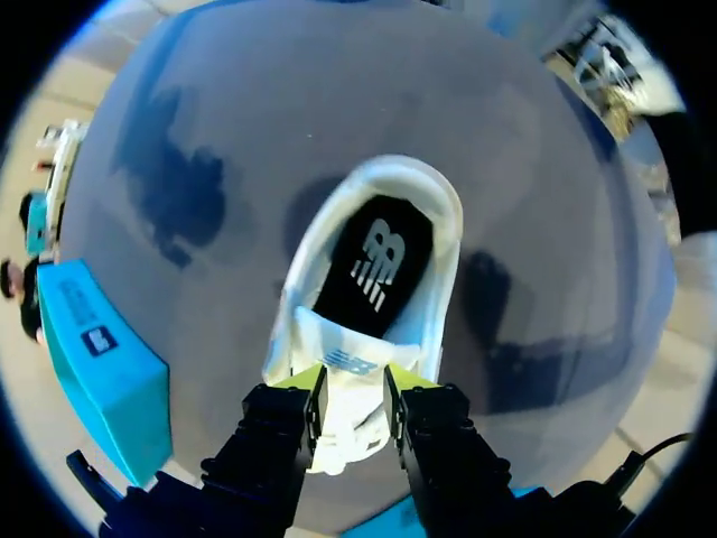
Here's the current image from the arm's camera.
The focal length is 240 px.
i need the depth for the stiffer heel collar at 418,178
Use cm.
8.5
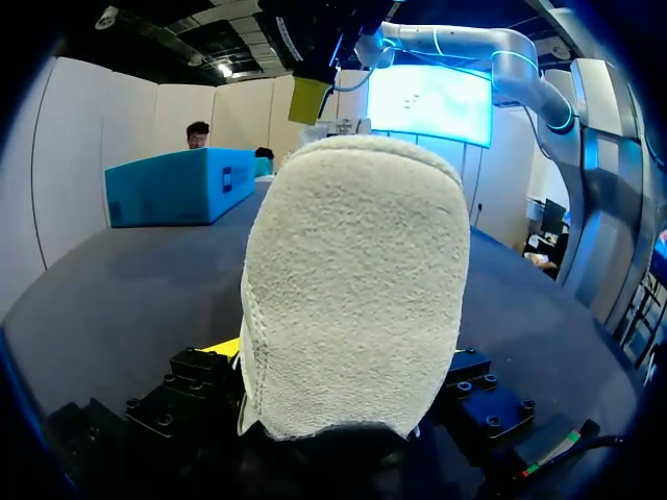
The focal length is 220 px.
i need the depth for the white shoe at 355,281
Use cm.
4.5
